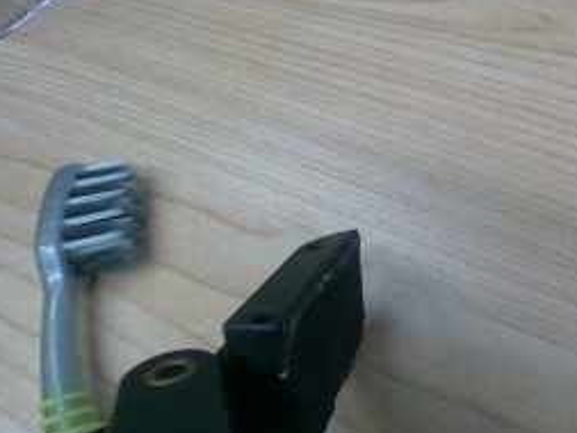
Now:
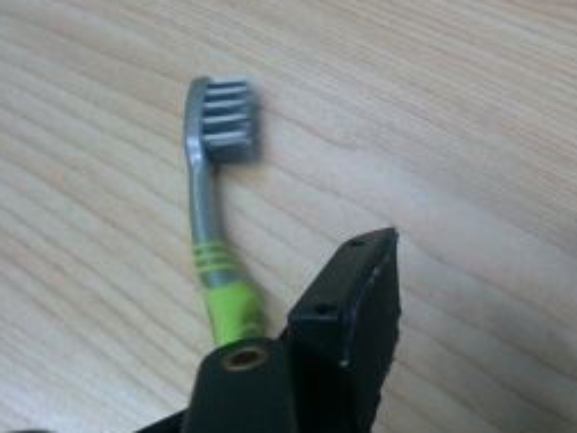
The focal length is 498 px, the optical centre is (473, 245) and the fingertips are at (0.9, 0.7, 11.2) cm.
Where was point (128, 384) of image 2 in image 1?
out of view
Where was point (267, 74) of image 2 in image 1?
[163, 150]
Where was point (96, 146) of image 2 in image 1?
out of view
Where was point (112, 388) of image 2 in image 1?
out of view
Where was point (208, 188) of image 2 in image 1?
[75, 309]
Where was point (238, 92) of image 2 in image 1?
[115, 180]
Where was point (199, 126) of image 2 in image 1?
[58, 231]
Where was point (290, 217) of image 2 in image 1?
[189, 337]
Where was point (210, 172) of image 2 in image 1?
[80, 287]
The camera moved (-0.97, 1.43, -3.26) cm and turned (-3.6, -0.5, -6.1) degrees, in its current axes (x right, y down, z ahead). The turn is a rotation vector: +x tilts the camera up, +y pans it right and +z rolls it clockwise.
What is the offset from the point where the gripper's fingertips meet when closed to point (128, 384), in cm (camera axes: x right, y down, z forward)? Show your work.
In image 1: out of view, so can't triangulate
Estimated depth ≈ 11.9 cm
Right of the camera = (x − centre x) × depth ÷ focal length = (128 − 473) × 11.9 ÷ 498 = -8.2 cm
Down from the camera = (y − centre y) × depth ÷ focal length = (384 − 245) × 11.9 ÷ 498 = 3.3 cm
Offset = (right, down, depth) − fingertips = (-8.2, 3.3, 11.9) − (0.9, 0.7, 11.2) = (-9.1, 2.6, 0.7) cm
Between the fingers? no
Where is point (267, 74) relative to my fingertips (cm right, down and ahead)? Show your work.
In image 1: (163, 150)
Lens distortion: small
Corrected for the turn = (163, 150) rotated by (3.6, 0.5, 6.1) degrees = (178, 85)
Parallax in x = 178 − 267 = -89 px
Pixels from centre = 178 − 473 = -295 px
Depth = (focal length × move right − pixels from centre × move ahead) ÷ parallax = (498 × (-0.97) − (-295) × (-3.26)) ÷ (-89) = (-483.06 − 961.7) ÷ (-89) = -1444.76 ÷ (-89) = 16.2 cm
Right of the camera = (x − centre x) × depth ÷ focal length = (267 − 473) × 16.2 ÷ 498 = -6.7 cm
Down from the camera = (y − centre y) × depth ÷ focal length = (74 − 245) × 16.2 ÷ 498 = -5.6 cm
Offset = (right, down, depth) − fingertips = (-6.7, -5.6, 16.2) − (0.9, 0.7, 11.2) = (-7.6, -6.3, 5.0) cm
Between the fingers? no
